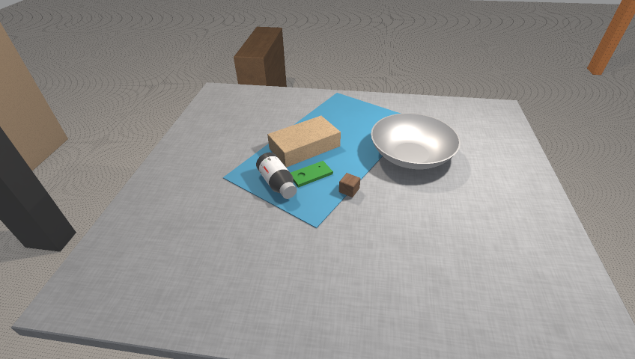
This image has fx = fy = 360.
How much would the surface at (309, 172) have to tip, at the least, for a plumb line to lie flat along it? 90 degrees
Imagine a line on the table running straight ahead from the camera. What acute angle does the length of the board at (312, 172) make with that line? 61 degrees
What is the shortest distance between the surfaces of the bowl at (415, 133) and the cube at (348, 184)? 8 cm
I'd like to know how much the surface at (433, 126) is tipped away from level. 58 degrees
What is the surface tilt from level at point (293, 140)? 0 degrees
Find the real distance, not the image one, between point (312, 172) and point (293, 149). 6 cm
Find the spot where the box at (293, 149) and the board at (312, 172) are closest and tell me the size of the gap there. 3 cm
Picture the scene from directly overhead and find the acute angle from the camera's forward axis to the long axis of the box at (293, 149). 59 degrees
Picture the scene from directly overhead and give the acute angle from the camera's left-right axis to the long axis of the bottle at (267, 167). 60 degrees
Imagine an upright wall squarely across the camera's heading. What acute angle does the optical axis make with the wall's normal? 42 degrees
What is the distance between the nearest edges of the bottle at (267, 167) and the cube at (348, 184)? 8 cm
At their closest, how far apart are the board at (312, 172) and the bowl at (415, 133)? 10 cm
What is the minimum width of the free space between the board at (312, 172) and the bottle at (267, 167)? 1 cm
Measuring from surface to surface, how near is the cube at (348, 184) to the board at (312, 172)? 4 cm
